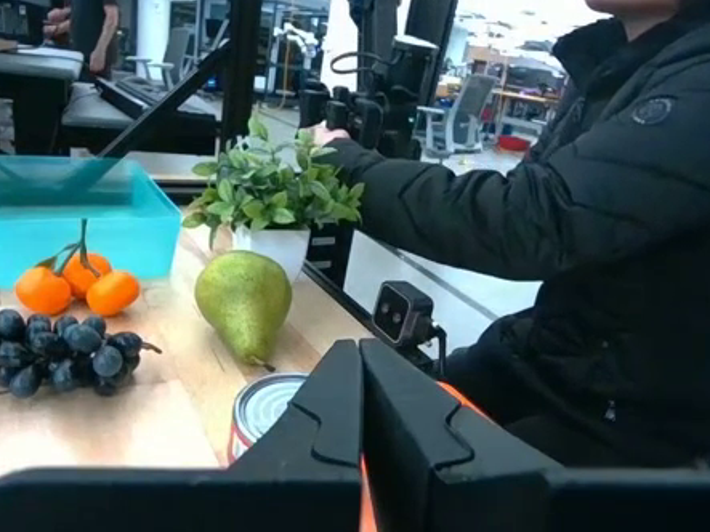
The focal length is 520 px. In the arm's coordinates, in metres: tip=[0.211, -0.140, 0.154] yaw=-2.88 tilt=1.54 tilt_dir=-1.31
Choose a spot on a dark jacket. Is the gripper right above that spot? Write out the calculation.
Dark jacket: at (661, 215)
Going straight down, the gripper lands: below the picture
Gap right in the picture ≈ 0.283 m
Gap up in the picture ≈ 0.319 m
Picture right, in the arm's axes = (cos(yaw), sin(yaw)) = (cos(-2.88), sin(-2.88)) = (-0.966, -0.259)
Picture up, in the arm's axes = (-sin(yaw), cos(yaw)) = (0.259, -0.966)
Move = gap right × picture right + gap up × picture up = 0.283 × (-0.966, -0.259) + 0.319 × (0.259, -0.966) = (-0.191, -0.381) m
New position = tip + move = (0.211, -0.140) + (-0.191, -0.381) = (0.020, -0.521) m
Distance to move = √((-0.191)² + (-0.381)²) = 0.426 m
Lined up (within 0.02 m)? 0.426 ≥ 0.02, so no
